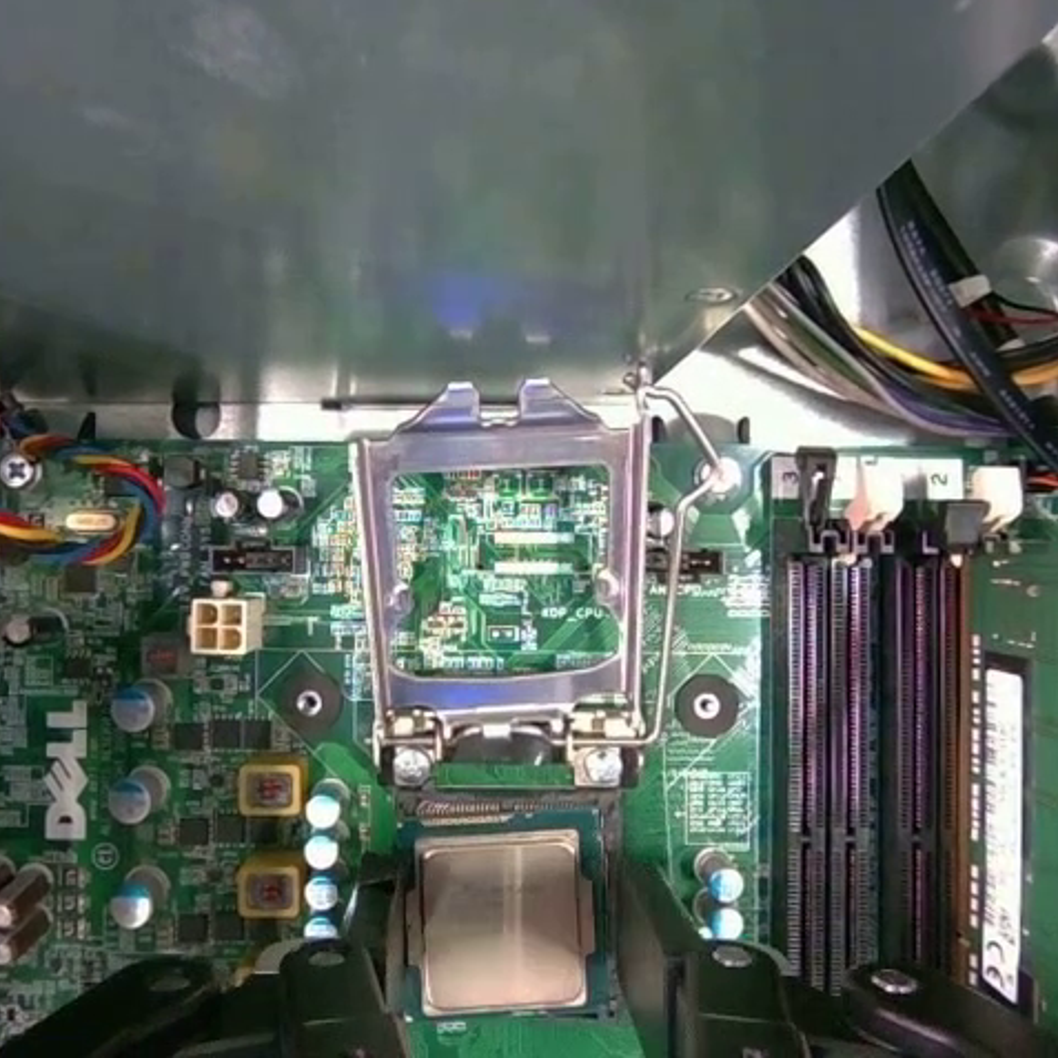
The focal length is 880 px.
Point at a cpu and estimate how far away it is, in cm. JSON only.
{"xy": [502, 921], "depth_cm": 15.7}
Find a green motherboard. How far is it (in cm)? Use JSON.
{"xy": [94, 728], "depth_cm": 16.6}
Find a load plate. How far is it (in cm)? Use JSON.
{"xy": [502, 580], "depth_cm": 16.7}
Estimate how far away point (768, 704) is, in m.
0.17
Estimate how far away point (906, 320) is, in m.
0.17
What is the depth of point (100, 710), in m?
0.17
